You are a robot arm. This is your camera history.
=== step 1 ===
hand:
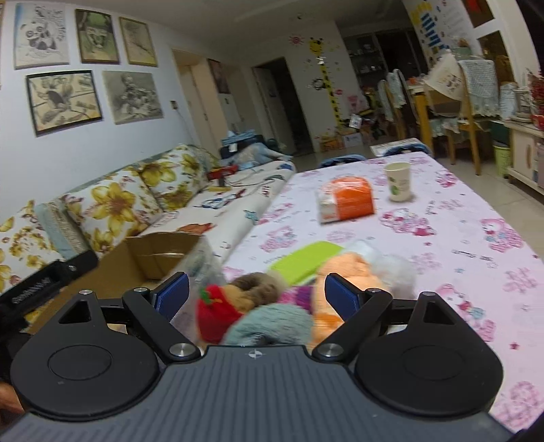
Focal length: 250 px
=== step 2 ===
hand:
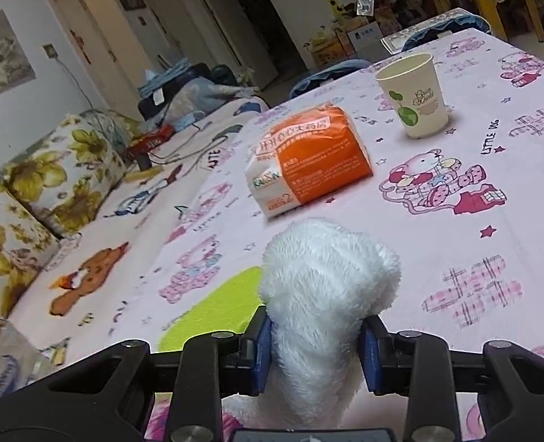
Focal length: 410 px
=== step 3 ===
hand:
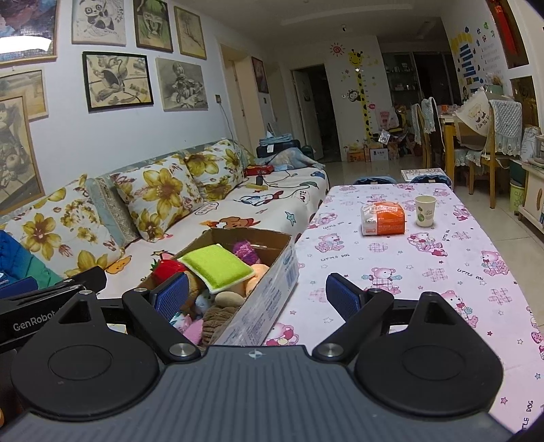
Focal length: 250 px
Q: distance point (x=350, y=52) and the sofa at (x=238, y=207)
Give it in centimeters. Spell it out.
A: Three hundred twenty centimetres
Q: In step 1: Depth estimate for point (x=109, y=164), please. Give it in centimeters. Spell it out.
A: One hundred twenty-four centimetres
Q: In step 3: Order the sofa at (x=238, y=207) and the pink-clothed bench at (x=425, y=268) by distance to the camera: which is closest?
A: The pink-clothed bench
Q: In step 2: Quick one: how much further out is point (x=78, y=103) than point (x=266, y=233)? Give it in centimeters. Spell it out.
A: One hundred thirty-six centimetres
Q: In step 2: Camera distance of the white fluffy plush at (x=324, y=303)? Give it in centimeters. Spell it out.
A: Eleven centimetres
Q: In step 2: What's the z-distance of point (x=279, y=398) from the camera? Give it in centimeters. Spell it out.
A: Eleven centimetres
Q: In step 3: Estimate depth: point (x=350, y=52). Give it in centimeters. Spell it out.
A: Two hundred eighty-nine centimetres
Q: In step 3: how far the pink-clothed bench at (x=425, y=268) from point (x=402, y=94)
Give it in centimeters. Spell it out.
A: Three hundred ninety centimetres
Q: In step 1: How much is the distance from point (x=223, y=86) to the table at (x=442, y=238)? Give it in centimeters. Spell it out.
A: Two hundred eighty-nine centimetres
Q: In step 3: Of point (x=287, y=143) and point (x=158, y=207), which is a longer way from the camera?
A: Point (x=287, y=143)
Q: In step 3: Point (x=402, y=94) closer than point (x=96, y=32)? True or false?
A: False
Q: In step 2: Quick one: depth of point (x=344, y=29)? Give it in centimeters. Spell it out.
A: Three hundred ten centimetres
